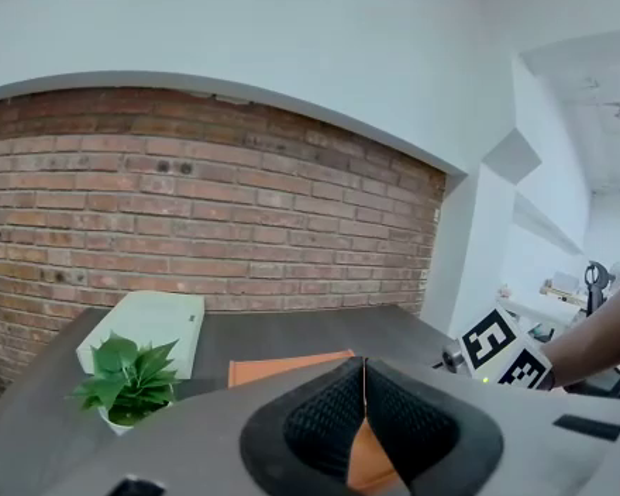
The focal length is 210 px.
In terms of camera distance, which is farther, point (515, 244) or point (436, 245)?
point (515, 244)

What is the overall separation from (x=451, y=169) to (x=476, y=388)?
1.016m

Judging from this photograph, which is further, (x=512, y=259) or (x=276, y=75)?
(x=512, y=259)

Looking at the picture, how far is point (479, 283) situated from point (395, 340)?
630mm

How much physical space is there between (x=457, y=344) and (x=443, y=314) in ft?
2.851

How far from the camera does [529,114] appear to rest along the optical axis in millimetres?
571

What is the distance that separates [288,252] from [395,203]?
498 mm

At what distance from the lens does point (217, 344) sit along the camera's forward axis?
1.794 ft

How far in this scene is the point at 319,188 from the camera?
2.492 feet

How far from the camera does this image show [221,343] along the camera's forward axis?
55.6cm

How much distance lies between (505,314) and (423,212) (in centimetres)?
87.6

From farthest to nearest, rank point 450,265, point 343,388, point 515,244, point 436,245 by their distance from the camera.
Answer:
1. point 515,244
2. point 436,245
3. point 450,265
4. point 343,388

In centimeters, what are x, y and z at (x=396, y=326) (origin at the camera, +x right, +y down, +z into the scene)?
(31.3, 29.6, 71.7)

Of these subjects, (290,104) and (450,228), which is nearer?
(290,104)

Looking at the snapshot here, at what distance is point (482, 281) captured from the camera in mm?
845

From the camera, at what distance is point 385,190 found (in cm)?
83.6

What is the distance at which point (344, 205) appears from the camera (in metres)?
0.797

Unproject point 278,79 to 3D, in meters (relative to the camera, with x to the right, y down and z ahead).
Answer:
(-0.110, -0.463, 0.521)

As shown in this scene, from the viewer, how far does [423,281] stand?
0.986m

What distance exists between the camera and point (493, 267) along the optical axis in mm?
859

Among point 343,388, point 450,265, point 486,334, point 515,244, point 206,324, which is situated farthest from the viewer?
point 515,244

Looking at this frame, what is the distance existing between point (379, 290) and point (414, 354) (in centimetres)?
39.7

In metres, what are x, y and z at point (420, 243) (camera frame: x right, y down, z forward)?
(0.532, -0.027, 0.939)
